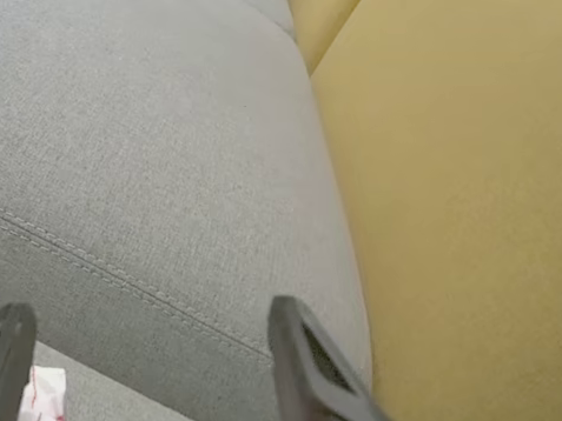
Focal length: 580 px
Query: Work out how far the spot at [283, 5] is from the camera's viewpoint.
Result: Approx. 1.691 metres.
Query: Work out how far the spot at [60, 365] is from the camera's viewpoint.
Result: Approx. 0.226 metres.
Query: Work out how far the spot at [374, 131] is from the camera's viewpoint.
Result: Approx. 0.788 metres.
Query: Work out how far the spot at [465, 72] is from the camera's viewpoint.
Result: Approx. 0.667 metres.
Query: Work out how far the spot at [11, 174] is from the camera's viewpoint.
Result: Approx. 0.326 metres.
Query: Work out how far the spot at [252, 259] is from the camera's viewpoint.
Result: Approx. 0.403 metres.
